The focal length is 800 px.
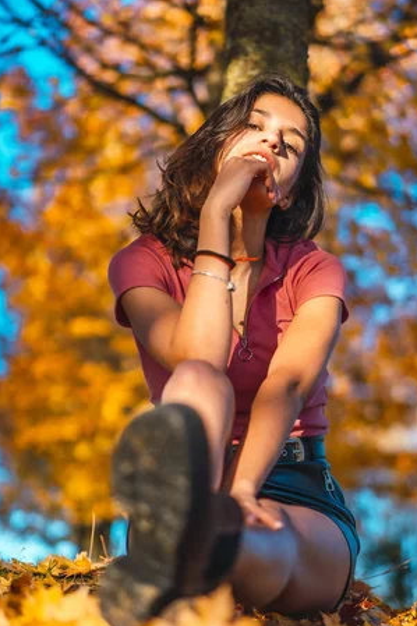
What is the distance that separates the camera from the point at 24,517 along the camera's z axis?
9.58 meters

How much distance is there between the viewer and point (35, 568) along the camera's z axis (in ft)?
8.87

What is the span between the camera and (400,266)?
6504 mm

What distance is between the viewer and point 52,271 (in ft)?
24.0

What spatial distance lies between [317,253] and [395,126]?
3.58m

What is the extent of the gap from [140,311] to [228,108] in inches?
35.7

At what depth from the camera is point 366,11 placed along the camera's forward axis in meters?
5.91

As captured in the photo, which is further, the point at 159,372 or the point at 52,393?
the point at 52,393

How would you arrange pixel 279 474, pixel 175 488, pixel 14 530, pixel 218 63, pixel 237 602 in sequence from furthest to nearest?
pixel 14 530 > pixel 218 63 > pixel 279 474 > pixel 237 602 > pixel 175 488

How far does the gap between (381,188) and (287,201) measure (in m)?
3.02

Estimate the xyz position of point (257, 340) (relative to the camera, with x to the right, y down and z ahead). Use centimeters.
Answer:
(16, 9, 264)

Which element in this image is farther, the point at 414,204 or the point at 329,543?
the point at 414,204

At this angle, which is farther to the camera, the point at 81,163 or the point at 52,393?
the point at 52,393

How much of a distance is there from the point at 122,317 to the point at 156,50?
10.0ft

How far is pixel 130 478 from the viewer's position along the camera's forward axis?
61.2 inches

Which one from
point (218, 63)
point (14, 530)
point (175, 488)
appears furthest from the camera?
point (14, 530)

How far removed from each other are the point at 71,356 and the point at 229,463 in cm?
602

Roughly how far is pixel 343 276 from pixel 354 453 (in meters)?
4.60

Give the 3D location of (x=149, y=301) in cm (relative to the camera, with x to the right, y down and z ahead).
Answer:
(-18, -3, 243)

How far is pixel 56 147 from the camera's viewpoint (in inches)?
248

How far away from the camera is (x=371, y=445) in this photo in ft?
24.7

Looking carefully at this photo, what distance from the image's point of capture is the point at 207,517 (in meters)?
1.47

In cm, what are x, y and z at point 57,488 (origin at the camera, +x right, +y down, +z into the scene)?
(-175, 204, 925)
